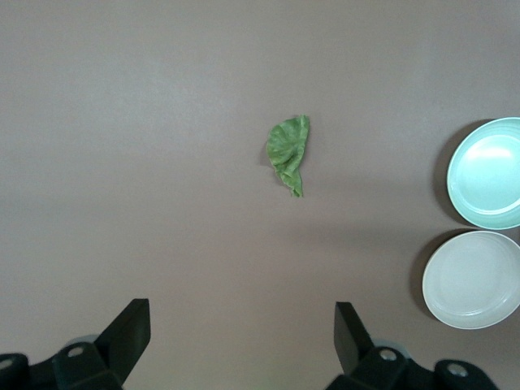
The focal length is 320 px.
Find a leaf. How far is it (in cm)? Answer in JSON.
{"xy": [288, 136], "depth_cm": 55.8}
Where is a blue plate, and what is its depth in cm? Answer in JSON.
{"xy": [484, 164], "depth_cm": 56.1}
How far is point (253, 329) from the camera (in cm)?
63.6
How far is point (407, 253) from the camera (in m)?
0.602
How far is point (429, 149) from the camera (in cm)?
56.7
